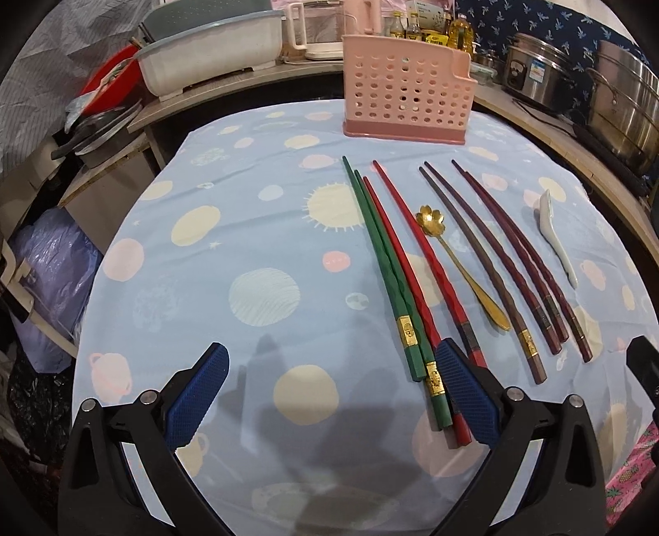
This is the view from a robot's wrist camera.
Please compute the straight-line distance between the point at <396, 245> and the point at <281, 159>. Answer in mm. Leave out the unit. 179
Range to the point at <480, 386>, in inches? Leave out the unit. 2.8
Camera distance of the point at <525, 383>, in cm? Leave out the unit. 11.3
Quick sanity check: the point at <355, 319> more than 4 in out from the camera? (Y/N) Y.
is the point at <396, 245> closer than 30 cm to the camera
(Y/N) Y.
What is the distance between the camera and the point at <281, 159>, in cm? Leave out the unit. 27.5
